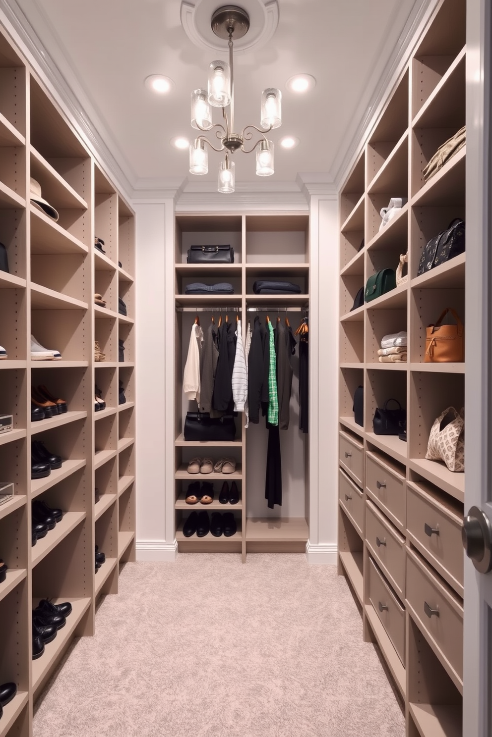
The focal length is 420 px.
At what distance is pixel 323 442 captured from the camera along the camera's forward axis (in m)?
2.87

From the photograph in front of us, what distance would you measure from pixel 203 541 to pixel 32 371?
1663 millimetres

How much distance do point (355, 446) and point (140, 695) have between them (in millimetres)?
1516

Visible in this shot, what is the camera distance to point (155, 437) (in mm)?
2934

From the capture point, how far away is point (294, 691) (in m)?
1.71

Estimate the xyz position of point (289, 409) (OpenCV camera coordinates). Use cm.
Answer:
(34, 32, 322)

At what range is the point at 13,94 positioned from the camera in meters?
1.47

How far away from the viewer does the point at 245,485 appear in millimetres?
3100

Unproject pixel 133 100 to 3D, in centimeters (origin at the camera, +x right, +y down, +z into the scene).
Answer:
(-55, -130, 202)

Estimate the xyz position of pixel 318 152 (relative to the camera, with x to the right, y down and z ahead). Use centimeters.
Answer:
(44, -131, 254)

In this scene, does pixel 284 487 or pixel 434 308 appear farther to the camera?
pixel 284 487

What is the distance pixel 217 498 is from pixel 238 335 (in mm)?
1266

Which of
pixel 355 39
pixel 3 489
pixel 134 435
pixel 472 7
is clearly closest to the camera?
pixel 472 7

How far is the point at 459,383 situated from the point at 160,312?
6.71 ft

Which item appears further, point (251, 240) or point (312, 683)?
point (251, 240)

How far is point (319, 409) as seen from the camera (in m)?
2.87

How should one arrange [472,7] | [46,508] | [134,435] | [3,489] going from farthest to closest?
1. [134,435]
2. [46,508]
3. [3,489]
4. [472,7]

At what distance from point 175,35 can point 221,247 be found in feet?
4.88

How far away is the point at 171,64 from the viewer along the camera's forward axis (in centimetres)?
176

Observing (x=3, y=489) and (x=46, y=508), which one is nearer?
(x=3, y=489)

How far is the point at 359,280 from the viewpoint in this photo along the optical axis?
2.81 meters

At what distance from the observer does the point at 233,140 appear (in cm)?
150

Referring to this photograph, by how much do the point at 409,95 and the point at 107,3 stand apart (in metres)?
1.12
